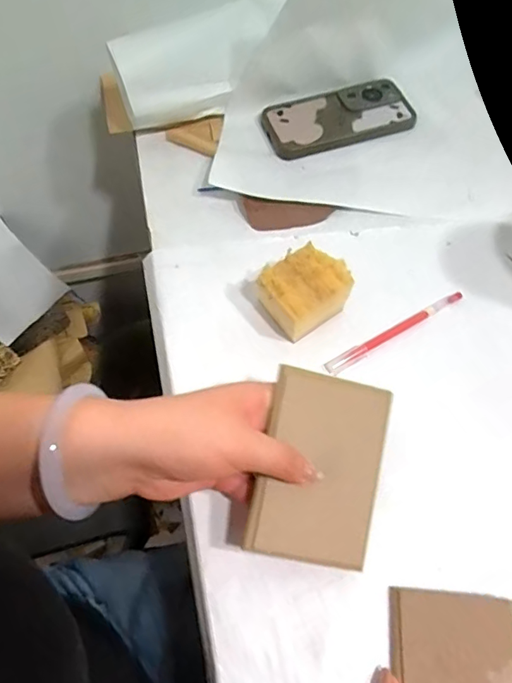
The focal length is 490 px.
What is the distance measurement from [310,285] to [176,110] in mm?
273

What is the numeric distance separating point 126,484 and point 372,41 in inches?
20.95

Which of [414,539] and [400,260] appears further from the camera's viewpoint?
[400,260]

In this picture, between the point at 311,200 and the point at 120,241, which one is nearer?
the point at 311,200

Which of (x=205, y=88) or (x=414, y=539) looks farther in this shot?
(x=205, y=88)

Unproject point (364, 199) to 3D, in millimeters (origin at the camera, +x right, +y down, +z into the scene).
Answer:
(110, -145, 504)

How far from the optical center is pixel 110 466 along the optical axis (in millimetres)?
295

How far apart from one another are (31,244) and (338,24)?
545 millimetres

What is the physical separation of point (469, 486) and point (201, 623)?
21.9cm

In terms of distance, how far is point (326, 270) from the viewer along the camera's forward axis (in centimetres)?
41.3

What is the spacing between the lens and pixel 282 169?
52.8cm

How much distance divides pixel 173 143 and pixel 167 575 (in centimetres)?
45.4

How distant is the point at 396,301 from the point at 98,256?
0.584 metres

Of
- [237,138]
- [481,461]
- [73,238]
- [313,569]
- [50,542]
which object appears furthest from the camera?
[73,238]

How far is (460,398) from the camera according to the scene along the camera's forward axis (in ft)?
1.342

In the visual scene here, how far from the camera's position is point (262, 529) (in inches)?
12.67

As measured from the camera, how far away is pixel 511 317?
44.1 centimetres

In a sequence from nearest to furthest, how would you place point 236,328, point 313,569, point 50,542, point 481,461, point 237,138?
point 313,569 < point 481,461 < point 236,328 < point 50,542 < point 237,138

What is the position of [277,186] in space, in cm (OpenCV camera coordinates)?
(2.2, -16.1, 51.2)

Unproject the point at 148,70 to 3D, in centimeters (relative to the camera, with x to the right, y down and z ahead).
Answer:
(-11.7, -29.3, 53.5)

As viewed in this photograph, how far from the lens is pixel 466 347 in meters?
0.427

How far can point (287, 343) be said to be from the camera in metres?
0.433

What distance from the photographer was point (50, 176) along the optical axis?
669 millimetres
